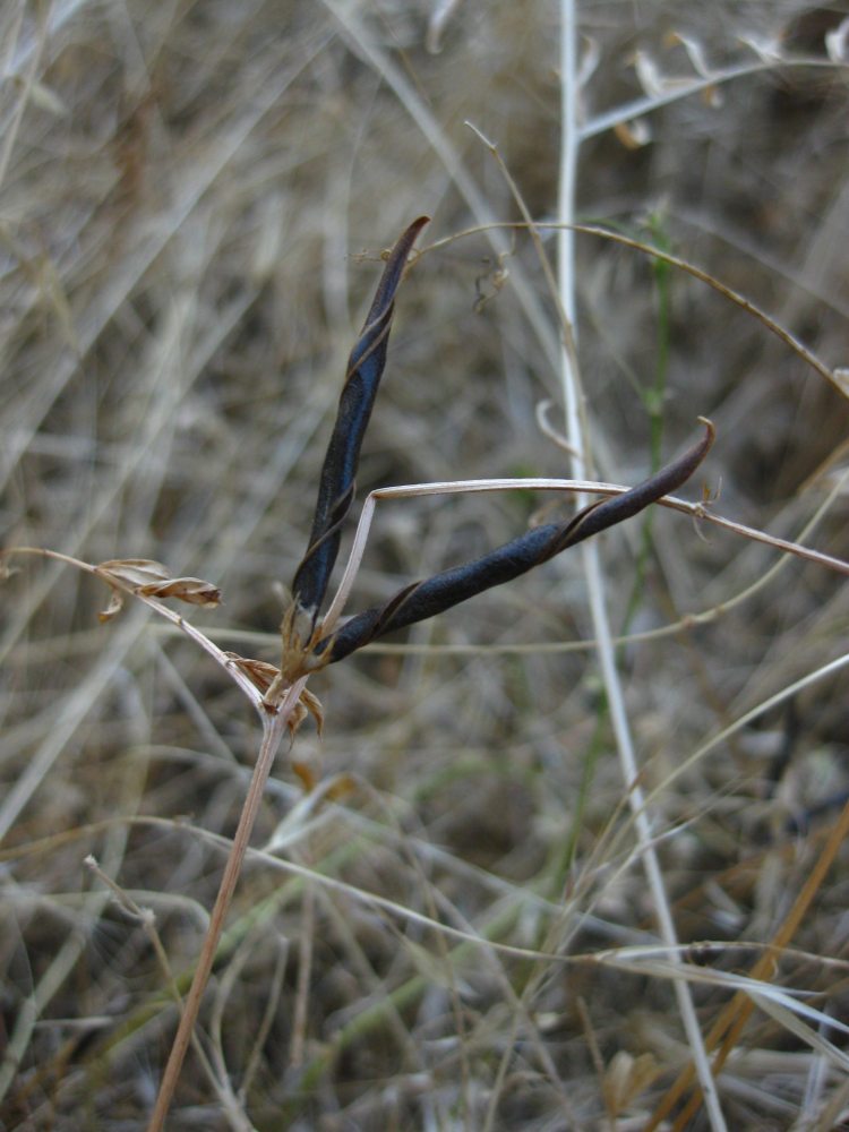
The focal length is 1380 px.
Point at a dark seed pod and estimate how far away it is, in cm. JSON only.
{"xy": [350, 434], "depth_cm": 11.0}
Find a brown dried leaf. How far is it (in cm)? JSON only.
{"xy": [183, 591], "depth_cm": 11.8}
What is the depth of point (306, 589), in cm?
10.9
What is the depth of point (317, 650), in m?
0.11
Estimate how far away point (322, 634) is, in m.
0.11
